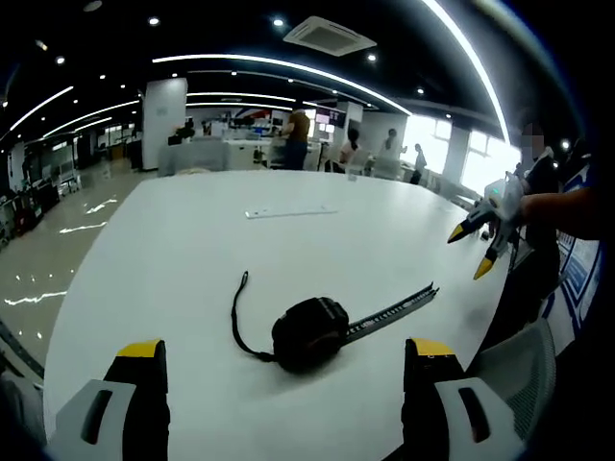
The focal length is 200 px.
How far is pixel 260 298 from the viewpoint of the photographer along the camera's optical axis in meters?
0.31

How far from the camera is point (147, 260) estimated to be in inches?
13.18

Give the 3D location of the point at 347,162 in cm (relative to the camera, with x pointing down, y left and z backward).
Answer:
(-123.7, -78.9, -286.4)

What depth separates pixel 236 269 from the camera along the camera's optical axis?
14.20 inches

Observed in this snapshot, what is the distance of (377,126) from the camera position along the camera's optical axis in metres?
5.65

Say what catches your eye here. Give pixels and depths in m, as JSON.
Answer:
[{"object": "case", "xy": [309, 333], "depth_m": 0.187}]

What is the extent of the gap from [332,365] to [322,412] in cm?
6.7

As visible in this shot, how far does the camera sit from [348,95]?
481.9 centimetres

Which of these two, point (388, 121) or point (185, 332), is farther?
point (388, 121)

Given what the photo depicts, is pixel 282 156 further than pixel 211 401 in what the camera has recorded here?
Yes

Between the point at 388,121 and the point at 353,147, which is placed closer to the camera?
the point at 353,147

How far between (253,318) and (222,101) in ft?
22.44

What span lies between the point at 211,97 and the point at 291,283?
681.7 centimetres

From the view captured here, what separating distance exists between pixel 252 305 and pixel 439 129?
609.6cm

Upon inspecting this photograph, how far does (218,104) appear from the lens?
485.6 centimetres

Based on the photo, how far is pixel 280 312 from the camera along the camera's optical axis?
0.955ft

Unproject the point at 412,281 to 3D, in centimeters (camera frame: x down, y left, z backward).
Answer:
(8.4, -25.8, -39.1)

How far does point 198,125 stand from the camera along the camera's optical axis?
488.9cm
